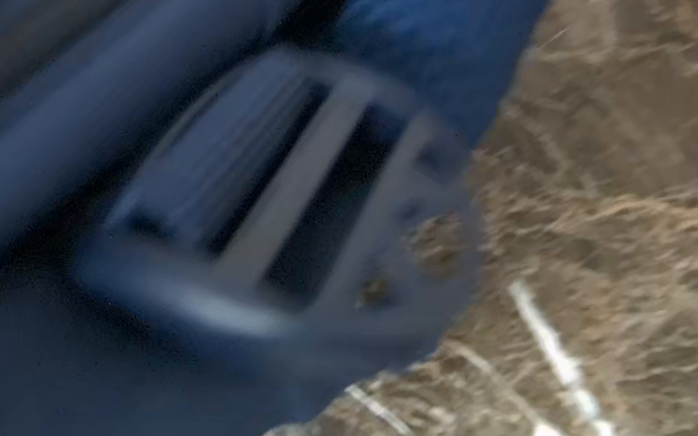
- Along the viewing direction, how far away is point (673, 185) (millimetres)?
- 174 mm.
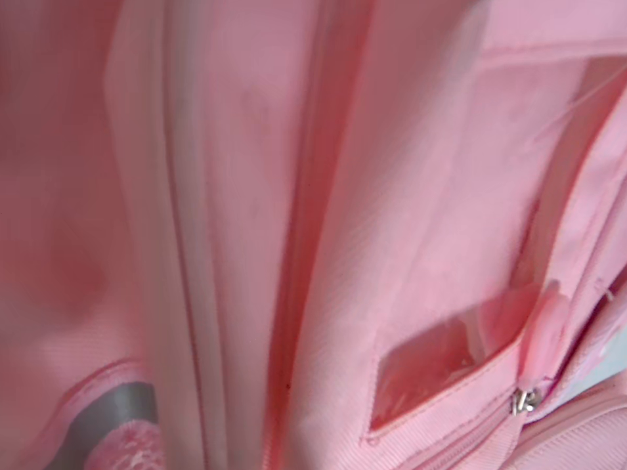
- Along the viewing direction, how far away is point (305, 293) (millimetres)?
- 95 mm.
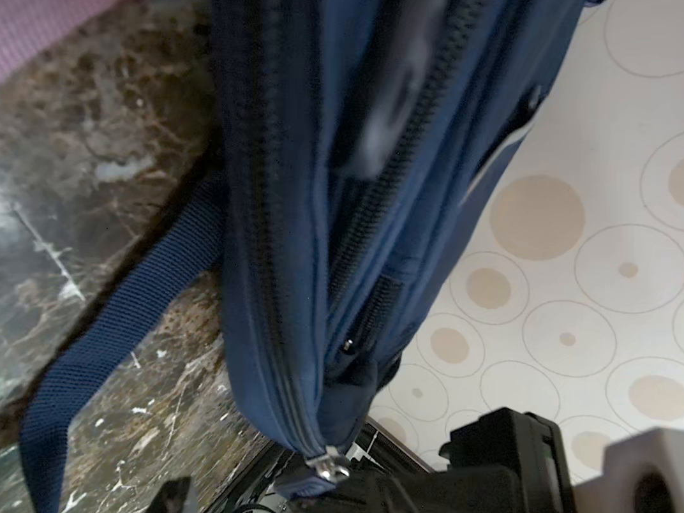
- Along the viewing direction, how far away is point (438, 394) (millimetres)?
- 745 mm.
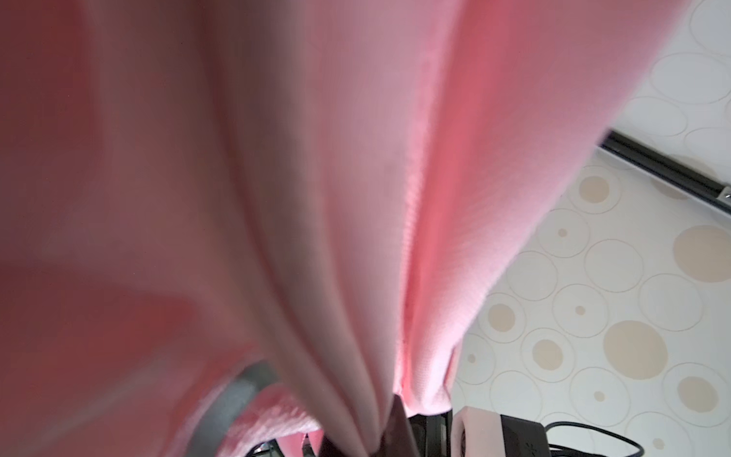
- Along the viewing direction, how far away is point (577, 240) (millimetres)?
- 718 mm.
